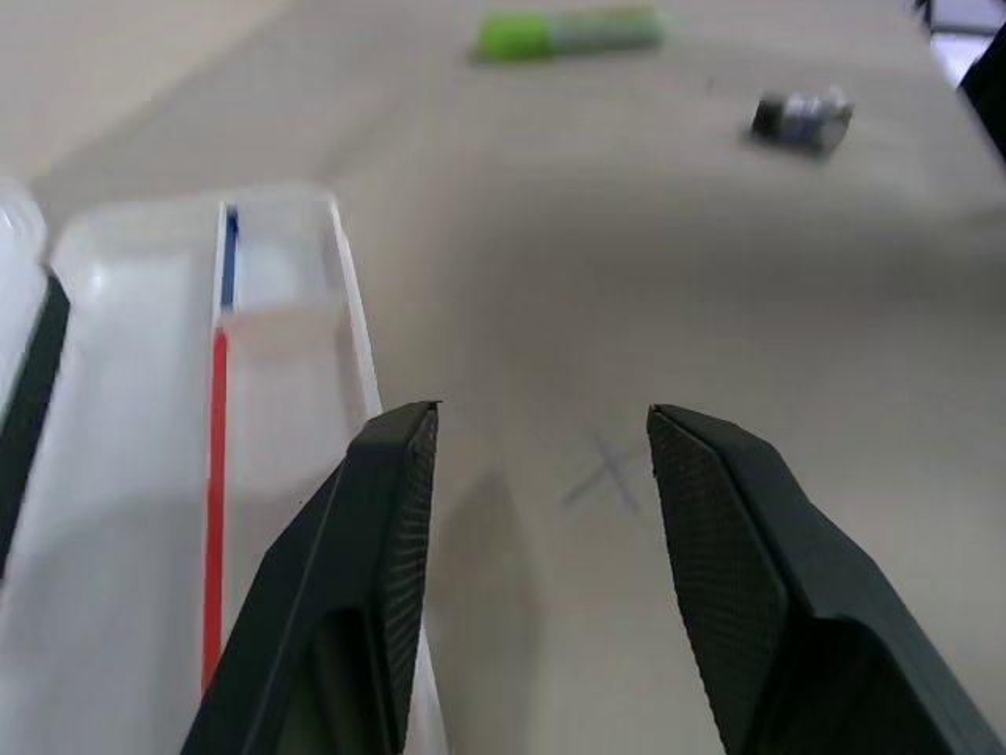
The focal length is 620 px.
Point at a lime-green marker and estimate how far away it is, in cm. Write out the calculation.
Location: (511, 35)
Edges: (479, 37), (663, 30)
Size in pixels = √((663 − 479)² + (37 − 30)²) = 184 px
Physical size ≈ 10.3 cm
Distance = focal length × physical size ÷ size in pixels = 620 × 10.3 ÷ 184 = 34.7 cm
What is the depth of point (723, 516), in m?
0.07
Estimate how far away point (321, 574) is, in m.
0.06
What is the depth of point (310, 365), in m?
0.18
